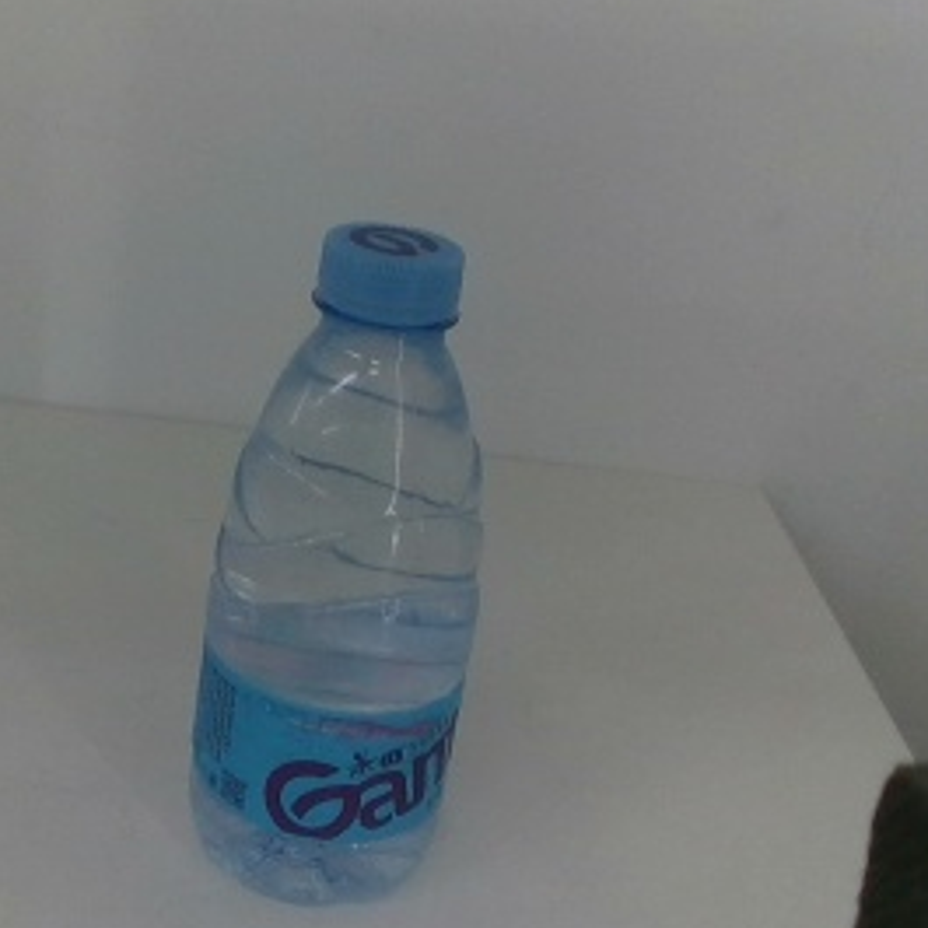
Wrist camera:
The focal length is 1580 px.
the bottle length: 16cm.
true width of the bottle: 6cm.
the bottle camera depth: 35cm.
